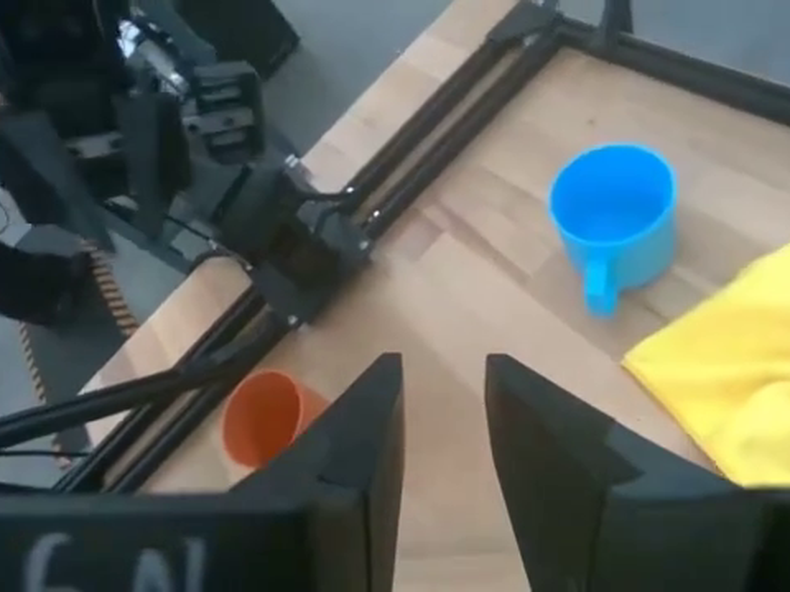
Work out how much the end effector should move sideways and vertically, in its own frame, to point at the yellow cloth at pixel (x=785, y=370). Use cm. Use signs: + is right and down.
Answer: 24.4, 11.3
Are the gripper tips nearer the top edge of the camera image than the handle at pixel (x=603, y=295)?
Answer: no
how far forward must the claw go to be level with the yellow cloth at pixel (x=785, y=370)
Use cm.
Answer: 21.7
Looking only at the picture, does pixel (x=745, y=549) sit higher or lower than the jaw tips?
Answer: lower
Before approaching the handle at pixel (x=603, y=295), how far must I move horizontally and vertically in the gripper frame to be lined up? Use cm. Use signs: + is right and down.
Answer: 13.4, 7.7
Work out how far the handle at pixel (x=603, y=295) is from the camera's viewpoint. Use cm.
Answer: 38.1
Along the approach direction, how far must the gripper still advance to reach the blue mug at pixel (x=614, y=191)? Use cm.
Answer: 33.8
